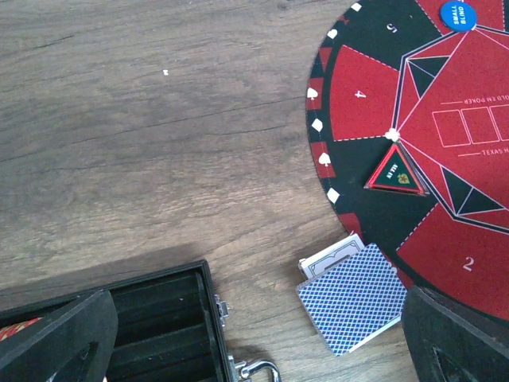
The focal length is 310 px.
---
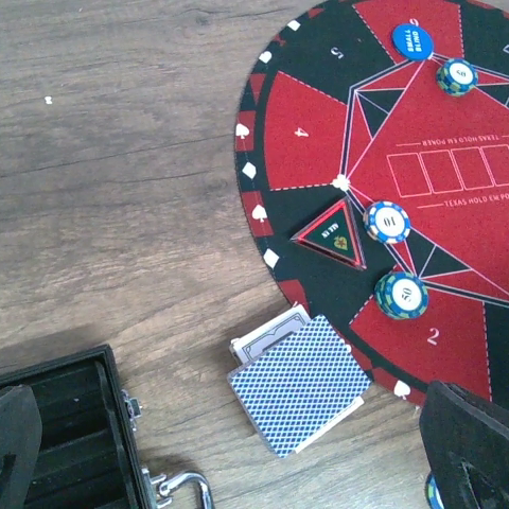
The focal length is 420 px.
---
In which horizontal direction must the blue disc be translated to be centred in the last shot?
Left
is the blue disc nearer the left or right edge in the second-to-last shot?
Right
